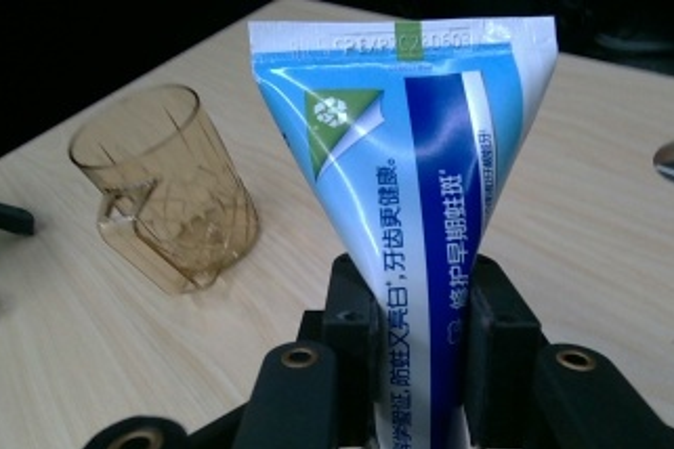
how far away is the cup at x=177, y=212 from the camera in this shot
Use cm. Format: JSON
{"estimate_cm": 25.6}
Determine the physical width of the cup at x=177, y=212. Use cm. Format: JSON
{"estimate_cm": 8.2}
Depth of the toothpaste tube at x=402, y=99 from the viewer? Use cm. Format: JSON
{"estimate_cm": 8.0}
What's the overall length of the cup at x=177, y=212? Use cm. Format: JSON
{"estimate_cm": 12.5}
